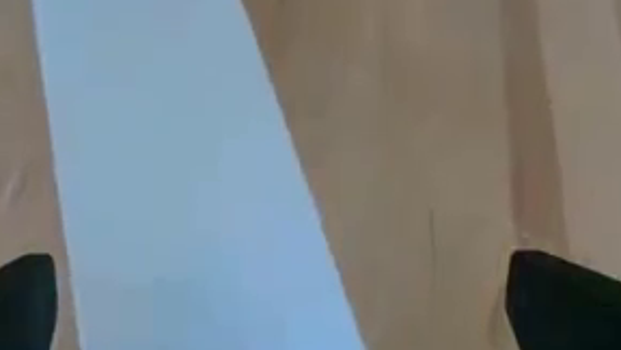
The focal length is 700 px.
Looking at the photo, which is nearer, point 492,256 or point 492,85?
point 492,256

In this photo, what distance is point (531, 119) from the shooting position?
237mm

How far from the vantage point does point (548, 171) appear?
22.7 cm

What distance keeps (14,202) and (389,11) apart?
0.143 meters

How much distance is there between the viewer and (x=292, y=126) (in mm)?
218

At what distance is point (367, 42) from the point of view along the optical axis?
243 millimetres

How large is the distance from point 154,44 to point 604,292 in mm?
117

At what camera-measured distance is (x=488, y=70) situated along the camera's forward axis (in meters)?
0.246

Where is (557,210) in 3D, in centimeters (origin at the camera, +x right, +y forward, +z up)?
(7.3, 21.9, -1.1)

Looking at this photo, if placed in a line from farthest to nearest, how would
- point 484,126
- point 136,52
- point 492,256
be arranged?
point 484,126 > point 492,256 > point 136,52

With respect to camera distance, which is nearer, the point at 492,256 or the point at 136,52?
the point at 136,52

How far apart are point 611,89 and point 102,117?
0.579ft

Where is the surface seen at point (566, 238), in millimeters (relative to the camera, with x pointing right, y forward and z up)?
(73, 215, -19)

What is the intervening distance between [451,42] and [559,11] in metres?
0.047

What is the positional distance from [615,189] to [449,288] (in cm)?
6.8

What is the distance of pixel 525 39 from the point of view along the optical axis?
0.844 feet

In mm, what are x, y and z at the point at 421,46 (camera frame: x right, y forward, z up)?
(37, 247, 44)

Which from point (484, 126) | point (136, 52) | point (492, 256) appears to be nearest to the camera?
point (136, 52)

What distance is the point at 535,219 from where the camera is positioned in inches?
8.52

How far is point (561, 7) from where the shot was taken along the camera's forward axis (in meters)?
0.270

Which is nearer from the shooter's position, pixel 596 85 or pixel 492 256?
pixel 492 256

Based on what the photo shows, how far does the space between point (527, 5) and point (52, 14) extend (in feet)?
0.569

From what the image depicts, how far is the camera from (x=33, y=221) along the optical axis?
185 millimetres
